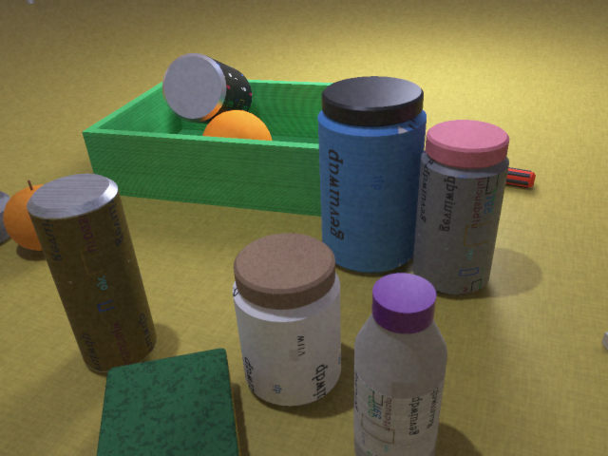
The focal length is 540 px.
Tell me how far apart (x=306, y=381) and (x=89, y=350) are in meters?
0.151

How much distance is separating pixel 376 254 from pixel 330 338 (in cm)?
13.4

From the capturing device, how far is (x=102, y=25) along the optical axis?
57.00 inches

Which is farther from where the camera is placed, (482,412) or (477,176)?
(477,176)

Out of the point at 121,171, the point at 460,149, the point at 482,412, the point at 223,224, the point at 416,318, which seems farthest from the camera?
the point at 121,171

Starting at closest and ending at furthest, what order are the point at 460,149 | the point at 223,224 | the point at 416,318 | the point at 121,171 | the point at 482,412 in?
the point at 416,318 < the point at 482,412 < the point at 460,149 < the point at 223,224 < the point at 121,171

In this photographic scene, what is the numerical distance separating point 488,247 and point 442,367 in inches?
6.76

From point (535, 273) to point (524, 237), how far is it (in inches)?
2.20

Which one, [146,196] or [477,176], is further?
[146,196]

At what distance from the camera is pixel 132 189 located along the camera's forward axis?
0.596 metres

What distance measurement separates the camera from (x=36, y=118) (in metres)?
0.839

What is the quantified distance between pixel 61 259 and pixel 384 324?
0.652 ft

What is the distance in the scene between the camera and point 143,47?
47.65 inches

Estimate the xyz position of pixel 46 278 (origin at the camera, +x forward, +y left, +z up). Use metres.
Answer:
(0.477, 0.230, -0.045)

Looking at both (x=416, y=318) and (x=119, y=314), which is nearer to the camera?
(x=416, y=318)

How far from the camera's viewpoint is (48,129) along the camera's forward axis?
79.4 cm

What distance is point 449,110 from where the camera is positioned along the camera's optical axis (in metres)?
0.782

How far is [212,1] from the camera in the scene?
1.690m

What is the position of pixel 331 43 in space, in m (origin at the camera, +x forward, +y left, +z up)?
(1.158, -0.059, 0.400)

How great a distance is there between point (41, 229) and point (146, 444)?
5.41 inches

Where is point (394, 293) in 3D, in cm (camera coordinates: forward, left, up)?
(25.5, -4.3, -3.1)

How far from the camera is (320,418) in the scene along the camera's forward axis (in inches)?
13.28

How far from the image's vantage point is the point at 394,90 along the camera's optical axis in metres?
0.410
